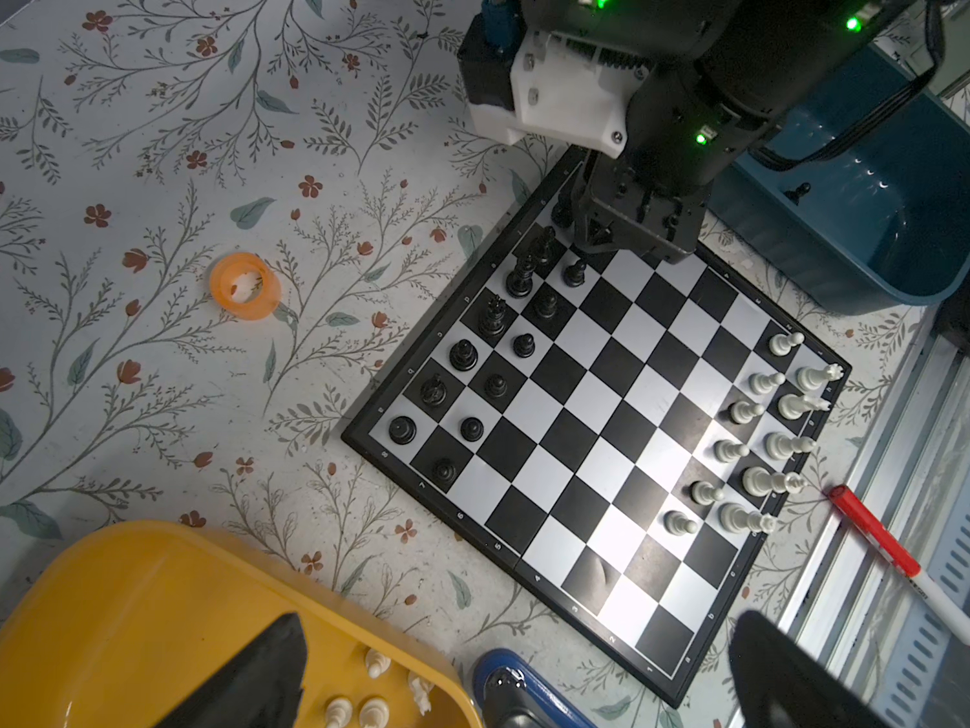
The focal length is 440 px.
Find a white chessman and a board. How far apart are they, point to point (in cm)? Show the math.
White chessman: at (811, 378), depth ≈ 33.6 cm
Board: at (605, 424), depth ≈ 31.6 cm
Offset in the image plane ≈ 16.7 cm
Depth offset = 33.6 - 31.6 = 2.0 cm
Distance = sqrt(offset in the image plane^2 + depth offset^2) = sqrt(16.7^2 + 2.0^2) = 16.8 cm
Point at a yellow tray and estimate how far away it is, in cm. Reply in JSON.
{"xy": [152, 599], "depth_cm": 27.0}
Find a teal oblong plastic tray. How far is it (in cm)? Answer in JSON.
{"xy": [876, 244], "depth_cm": 39.2}
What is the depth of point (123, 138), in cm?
31.5
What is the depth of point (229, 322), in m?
0.30
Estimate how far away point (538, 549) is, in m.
0.30
